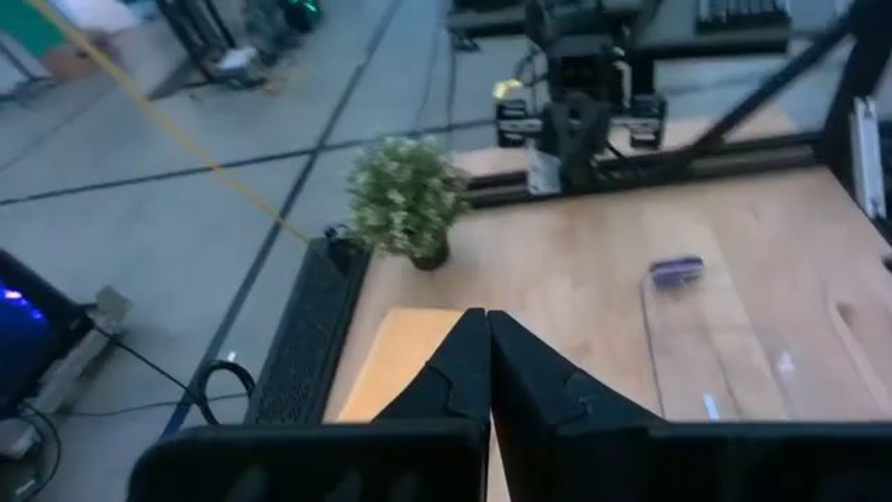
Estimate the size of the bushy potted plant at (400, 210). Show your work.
Actual size ≈ 15.7 cm
Edges: (386, 252), (426, 142)
Apparent size = √((426 − 386)² + (252 − 142)²) = 117 px
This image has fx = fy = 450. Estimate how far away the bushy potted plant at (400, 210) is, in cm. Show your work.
Distance = focal length × actual size ÷ apparent size = 450 × 15.7 ÷ 117 = 60.4 cm
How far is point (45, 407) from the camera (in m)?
1.774
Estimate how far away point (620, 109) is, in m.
0.479
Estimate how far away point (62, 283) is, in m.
2.436
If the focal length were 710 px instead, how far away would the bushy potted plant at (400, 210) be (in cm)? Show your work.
Distance = focal length × actual size ÷ apparent size = 710 × 15.7 ÷ 117 = 95.3 cm
